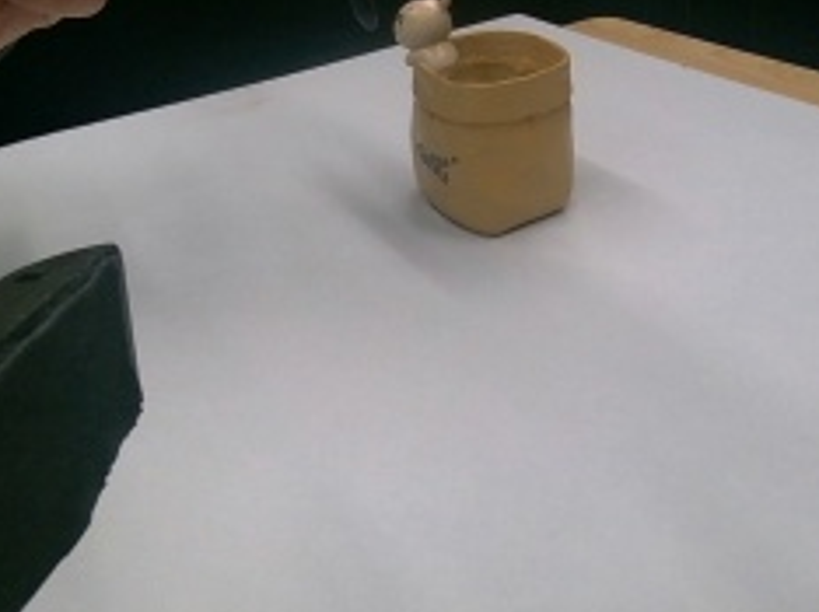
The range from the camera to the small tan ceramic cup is 0.33 m.
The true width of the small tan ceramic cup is 0.08 m.
